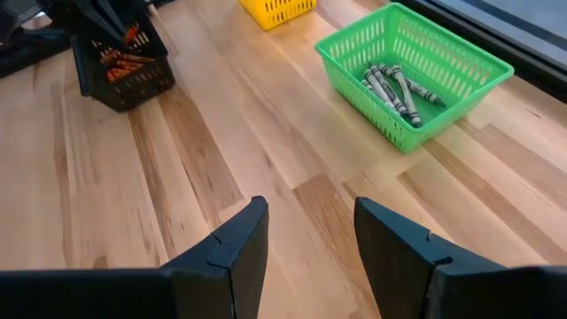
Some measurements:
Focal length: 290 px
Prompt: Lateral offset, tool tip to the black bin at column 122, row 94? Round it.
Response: Left: 22 cm

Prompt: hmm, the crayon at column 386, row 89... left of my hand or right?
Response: Right

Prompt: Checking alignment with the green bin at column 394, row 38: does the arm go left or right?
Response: Right

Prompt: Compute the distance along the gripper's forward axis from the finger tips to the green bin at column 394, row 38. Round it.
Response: Approximately 27 cm

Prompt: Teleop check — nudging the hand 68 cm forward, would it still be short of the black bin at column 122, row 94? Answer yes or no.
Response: No

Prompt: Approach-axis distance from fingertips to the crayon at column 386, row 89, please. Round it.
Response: Approximately 23 cm

